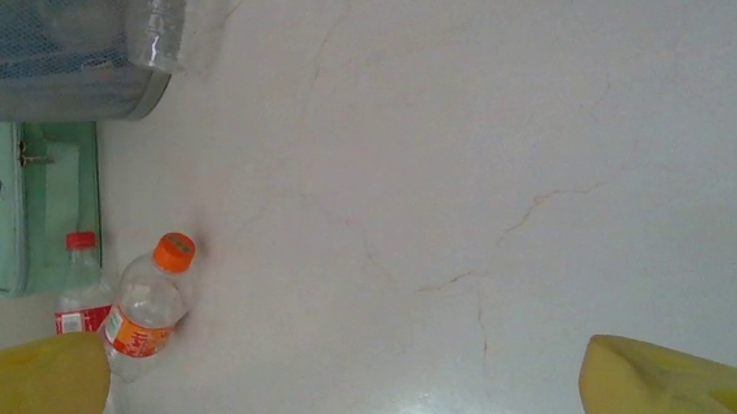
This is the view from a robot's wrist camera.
If the image were rotated 180 degrees, which side would the orange-capped bottle @ 147,313 be on, right or left?
Options: left | right
right
From the camera's perspective, if the gripper moves sideways to knock the orange-capped bottle @ 147,313 aside, is the gripper side farthest from the orange-capped bottle @ 147,313 its right or left?
Options: right | left
right
